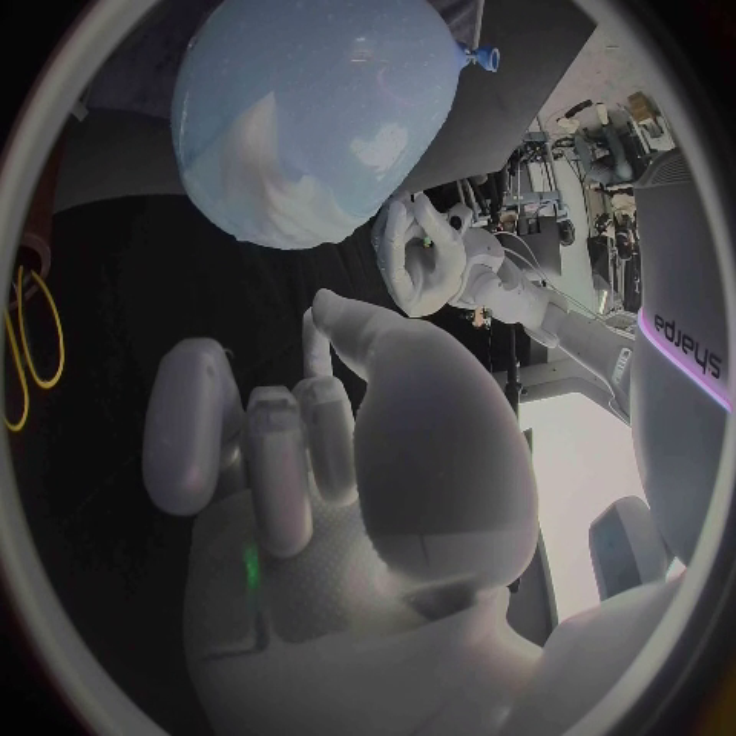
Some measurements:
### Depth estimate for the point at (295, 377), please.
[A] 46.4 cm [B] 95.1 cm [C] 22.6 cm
[B] 95.1 cm

